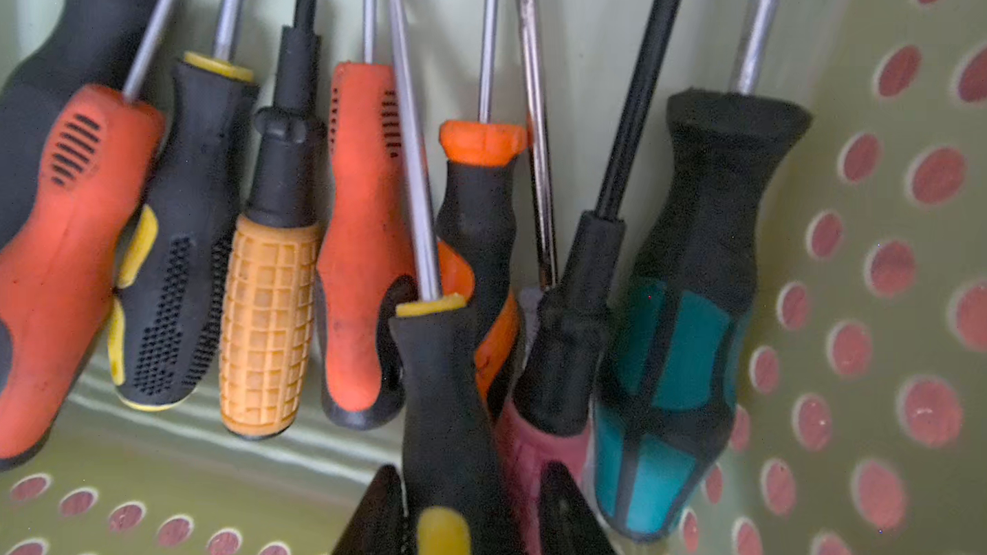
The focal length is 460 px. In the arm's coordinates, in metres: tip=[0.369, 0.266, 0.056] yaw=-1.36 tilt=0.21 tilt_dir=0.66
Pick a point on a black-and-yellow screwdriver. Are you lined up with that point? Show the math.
Black-and-yellow screwdriver: pixel (164, 329)
Where the gripper would land: (467, 491)
Offset right in the picture ≈ -0.076 m
Offset up in the picture ≈ 0.020 m
Picture right, in the arm's axes = (cos(yaw), sin(yaw)) = (cos(-1.36), sin(-1.36)) = (0.209, -0.978)
Picture up, in the arm's axes = (-sin(yaw), cos(yaw)) = (0.978, 0.209)
Move = offset right · picture right + offset up · picture up = -0.076 · (0.209, -0.978) + 0.020 · (0.978, 0.209) = (0.004, 0.079) m
New position = tip + move = (0.369, 0.266) + (0.004, 0.079) = (0.373, 0.345) m
Distance to move = √(0.004² + 0.079²) = 0.079 m
Lined up (within 0.02 m)? 0.079 ≥ 0.02, so no
